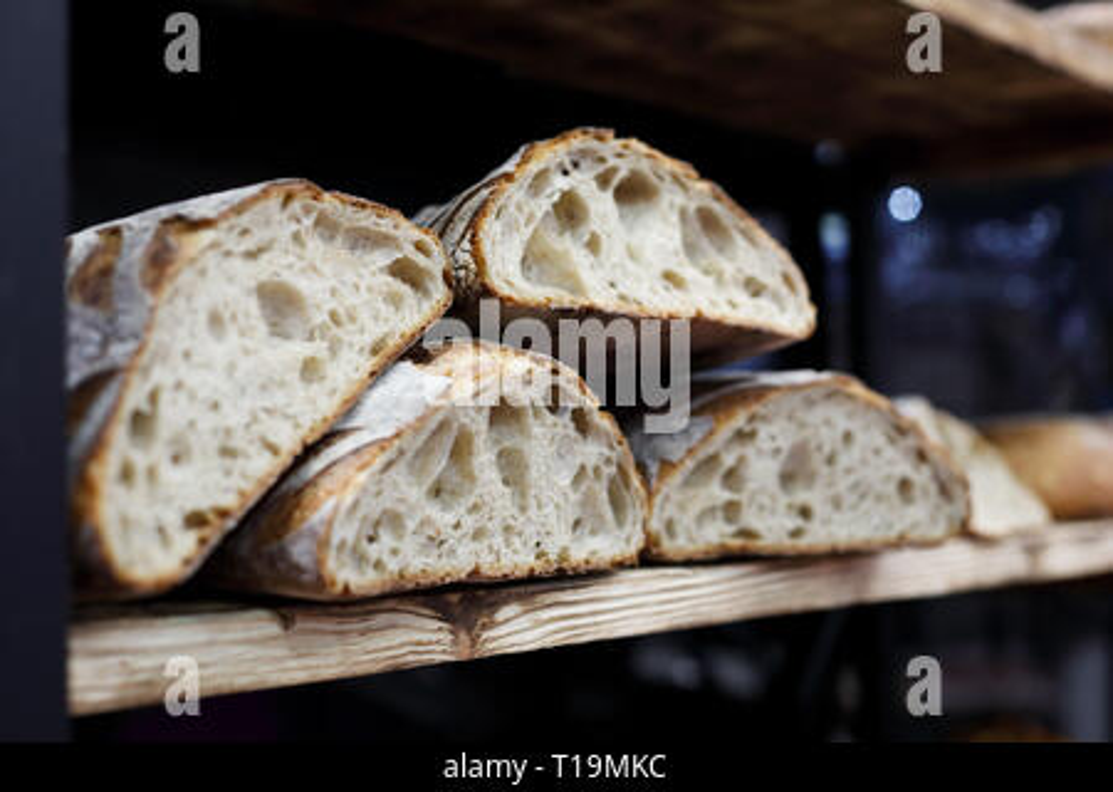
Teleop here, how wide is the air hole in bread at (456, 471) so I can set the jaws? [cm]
Roughly 1.3 cm.
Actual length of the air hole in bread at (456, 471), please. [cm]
Roughly 3.1 cm.
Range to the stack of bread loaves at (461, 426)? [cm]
Roughly 67.7 cm.
